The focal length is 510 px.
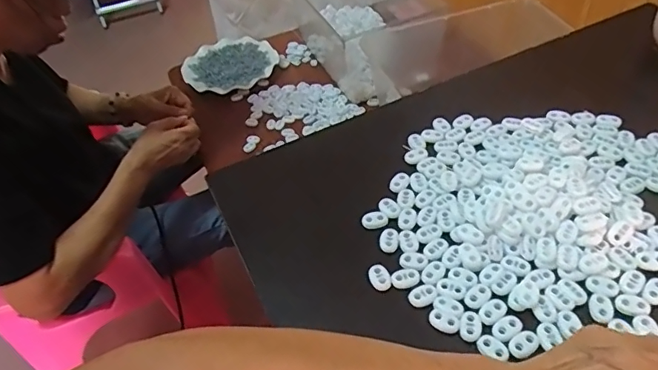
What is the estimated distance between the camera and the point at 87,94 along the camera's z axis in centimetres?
104.3

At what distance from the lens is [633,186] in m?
0.442

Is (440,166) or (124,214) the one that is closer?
(440,166)

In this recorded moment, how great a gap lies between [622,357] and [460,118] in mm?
299

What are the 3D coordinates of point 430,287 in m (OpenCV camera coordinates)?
(0.078, 0.079, 0.392)

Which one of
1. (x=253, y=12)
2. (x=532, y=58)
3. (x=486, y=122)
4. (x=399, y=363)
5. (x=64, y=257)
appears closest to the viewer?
(x=399, y=363)

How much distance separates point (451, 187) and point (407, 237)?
68 mm

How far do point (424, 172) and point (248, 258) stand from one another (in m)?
0.180

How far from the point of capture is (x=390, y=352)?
11.60 inches

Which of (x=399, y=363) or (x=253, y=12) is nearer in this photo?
(x=399, y=363)

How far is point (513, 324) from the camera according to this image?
36.6 cm

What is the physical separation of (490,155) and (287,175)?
197 millimetres

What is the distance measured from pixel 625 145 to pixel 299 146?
31.2 cm

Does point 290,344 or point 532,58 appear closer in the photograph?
point 290,344

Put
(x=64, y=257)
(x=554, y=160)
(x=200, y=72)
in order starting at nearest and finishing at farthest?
(x=554, y=160) → (x=64, y=257) → (x=200, y=72)

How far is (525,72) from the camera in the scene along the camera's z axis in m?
0.640

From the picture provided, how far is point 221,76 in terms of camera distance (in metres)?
1.012

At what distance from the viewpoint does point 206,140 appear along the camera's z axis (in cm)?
91.8

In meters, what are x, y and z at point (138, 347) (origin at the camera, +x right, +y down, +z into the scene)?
(-0.108, 0.092, 0.288)

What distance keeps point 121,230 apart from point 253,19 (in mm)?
821

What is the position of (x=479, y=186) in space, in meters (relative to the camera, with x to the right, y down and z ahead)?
(0.135, 0.002, 0.454)

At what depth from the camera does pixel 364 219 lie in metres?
0.444

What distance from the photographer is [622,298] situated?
14.53 inches
